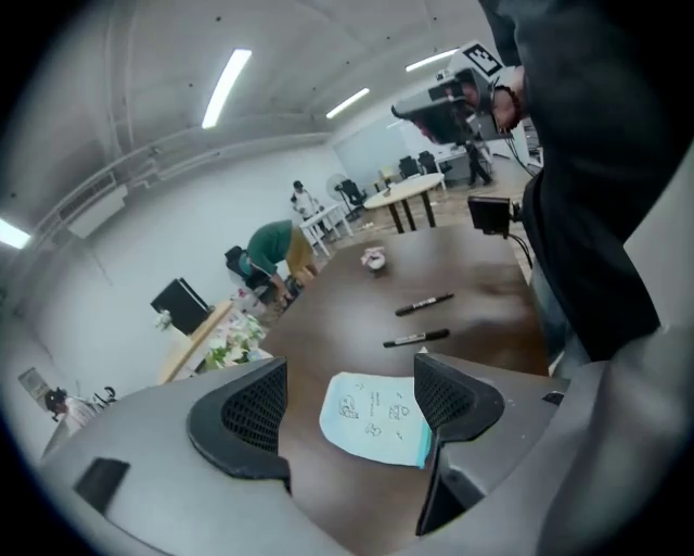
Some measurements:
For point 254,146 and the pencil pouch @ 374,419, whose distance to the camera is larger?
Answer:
point 254,146
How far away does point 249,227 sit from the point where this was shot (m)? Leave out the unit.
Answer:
3.00
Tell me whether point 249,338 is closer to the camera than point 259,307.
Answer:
yes
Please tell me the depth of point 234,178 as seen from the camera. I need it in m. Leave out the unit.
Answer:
2.67
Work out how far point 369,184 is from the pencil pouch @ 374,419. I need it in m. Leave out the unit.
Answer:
6.11
